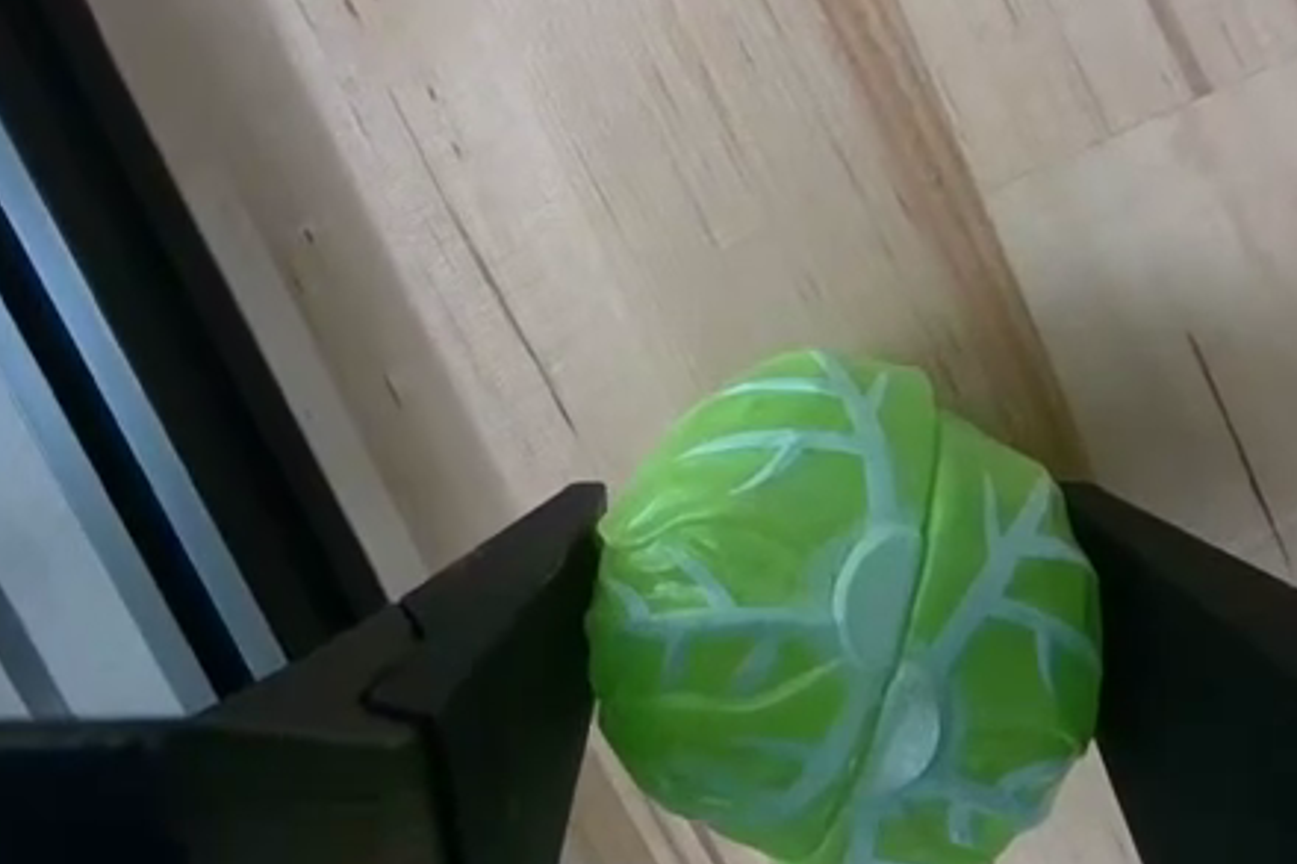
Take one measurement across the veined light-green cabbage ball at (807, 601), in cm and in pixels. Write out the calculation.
Physical size ≈ 4.8 cm
Edges: (638, 471), (1058, 796)
Size in the image = √((1058 − 638)² + (796 − 471)²) = 531 px
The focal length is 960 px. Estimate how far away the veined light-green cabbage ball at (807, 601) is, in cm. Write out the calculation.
Depth = focal length × physical size / size in the image = 960 × 4.8 / 531 = 8.7 cm
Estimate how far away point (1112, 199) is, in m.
0.104
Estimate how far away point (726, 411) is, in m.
0.094
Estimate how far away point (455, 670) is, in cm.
6.4
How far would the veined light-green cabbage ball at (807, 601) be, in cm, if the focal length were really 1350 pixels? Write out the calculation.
Depth = focal length × physical size / size in the image = 1350 × 4.8 / 531 = 12.2 cm
